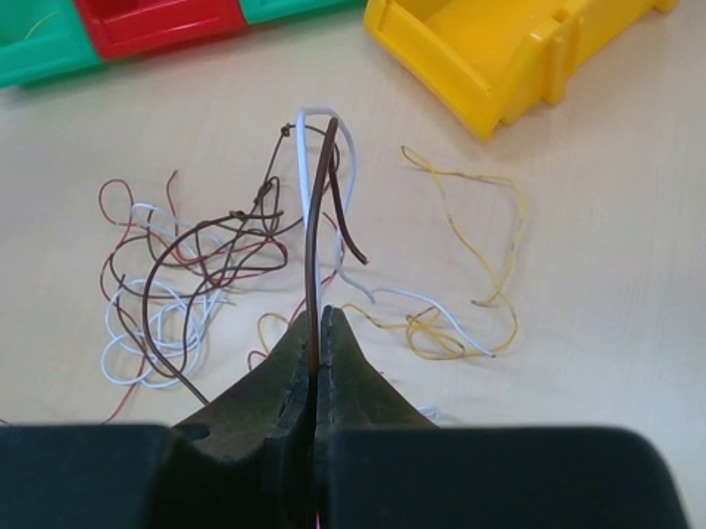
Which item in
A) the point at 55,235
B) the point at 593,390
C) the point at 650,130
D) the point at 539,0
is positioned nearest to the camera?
the point at 593,390

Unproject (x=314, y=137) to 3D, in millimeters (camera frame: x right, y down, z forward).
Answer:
(-27, -86, 392)

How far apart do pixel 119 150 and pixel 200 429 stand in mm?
407

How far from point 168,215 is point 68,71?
15.6 cm

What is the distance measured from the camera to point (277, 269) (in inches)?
14.54

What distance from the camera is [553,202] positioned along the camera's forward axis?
33.6cm

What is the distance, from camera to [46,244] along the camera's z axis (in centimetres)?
42.6

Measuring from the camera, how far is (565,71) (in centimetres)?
32.2

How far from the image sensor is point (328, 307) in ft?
0.472

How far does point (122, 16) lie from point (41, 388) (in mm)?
268

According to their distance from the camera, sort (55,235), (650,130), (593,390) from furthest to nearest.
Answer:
(55,235) → (650,130) → (593,390)

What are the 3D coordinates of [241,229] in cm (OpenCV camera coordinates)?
(-7.4, -2.3, 38.4)

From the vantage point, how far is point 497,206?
344mm

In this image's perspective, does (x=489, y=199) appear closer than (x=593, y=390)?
No

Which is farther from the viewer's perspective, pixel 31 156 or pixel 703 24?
pixel 31 156

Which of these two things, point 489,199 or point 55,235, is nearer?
point 489,199

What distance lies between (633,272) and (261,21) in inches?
11.53

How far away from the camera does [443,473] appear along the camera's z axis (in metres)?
0.033

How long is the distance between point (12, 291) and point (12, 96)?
0.595 ft

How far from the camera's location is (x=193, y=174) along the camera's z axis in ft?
1.343

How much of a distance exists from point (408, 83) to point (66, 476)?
0.381 meters

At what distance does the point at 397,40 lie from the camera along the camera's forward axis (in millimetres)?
356

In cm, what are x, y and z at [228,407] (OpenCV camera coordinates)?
(-1.8, 2.1, 8.5)
